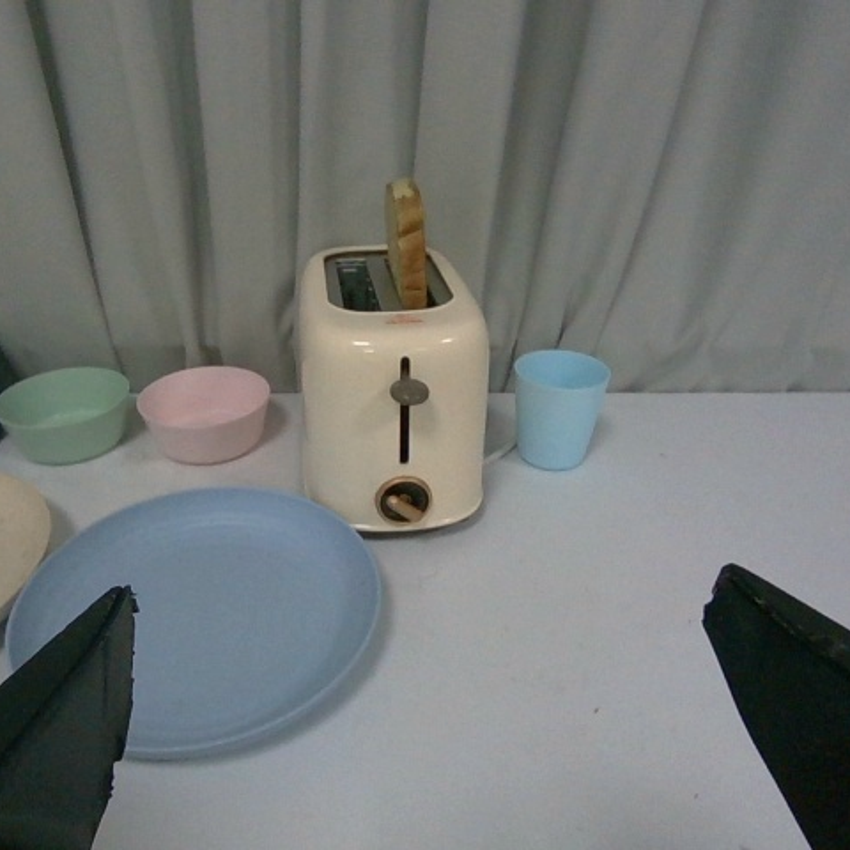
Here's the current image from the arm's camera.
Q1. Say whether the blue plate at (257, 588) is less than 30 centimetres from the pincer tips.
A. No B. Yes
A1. A

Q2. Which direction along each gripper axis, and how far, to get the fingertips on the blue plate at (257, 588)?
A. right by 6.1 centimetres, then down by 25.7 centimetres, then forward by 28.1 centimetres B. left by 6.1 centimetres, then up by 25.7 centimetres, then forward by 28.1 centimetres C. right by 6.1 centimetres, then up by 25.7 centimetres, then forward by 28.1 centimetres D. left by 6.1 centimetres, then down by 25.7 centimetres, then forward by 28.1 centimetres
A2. D

